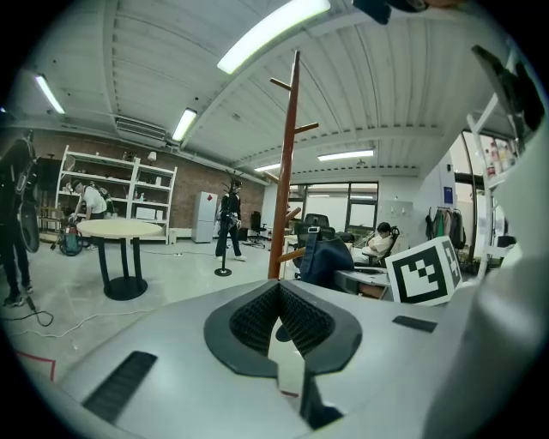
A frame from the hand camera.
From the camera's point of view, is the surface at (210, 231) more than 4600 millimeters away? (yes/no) no
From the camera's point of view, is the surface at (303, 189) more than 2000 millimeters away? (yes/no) yes
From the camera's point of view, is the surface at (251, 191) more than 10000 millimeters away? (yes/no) no
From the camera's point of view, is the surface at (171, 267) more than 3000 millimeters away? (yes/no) no
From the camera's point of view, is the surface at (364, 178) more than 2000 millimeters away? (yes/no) yes
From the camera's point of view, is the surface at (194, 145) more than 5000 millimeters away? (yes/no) no
